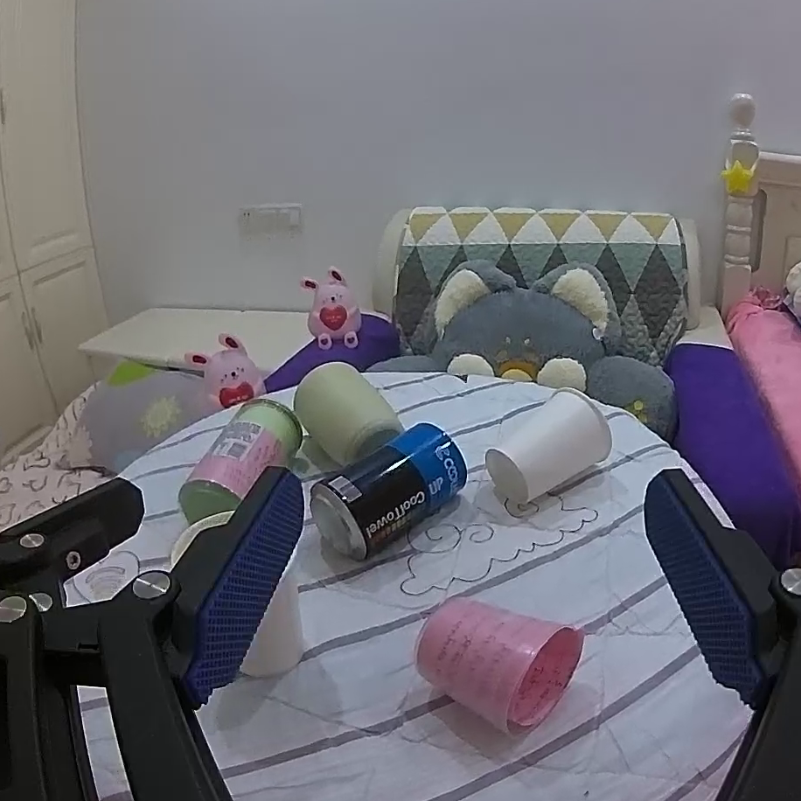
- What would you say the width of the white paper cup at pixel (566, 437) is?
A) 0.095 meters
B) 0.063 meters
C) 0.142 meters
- B
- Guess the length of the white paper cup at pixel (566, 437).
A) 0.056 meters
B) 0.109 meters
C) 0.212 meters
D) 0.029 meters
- B
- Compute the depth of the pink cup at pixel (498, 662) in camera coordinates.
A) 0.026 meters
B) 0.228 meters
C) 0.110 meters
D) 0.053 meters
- B
